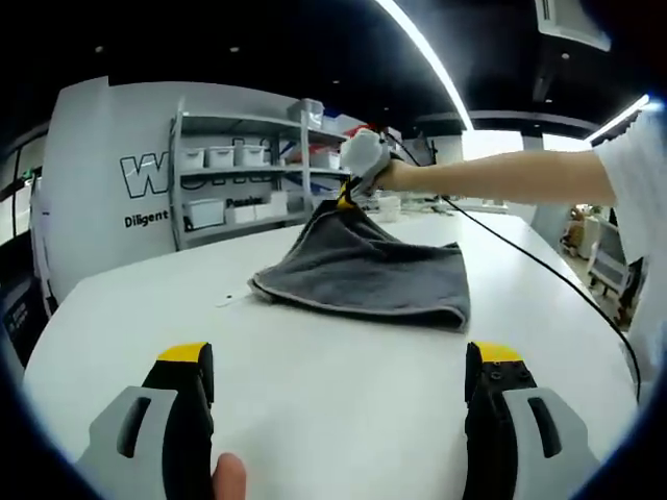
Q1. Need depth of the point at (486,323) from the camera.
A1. About 0.218 meters.

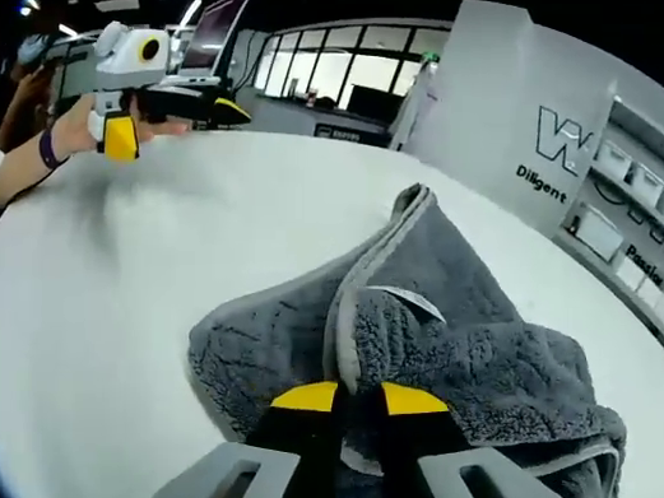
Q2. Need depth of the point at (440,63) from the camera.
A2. About 2.054 meters.

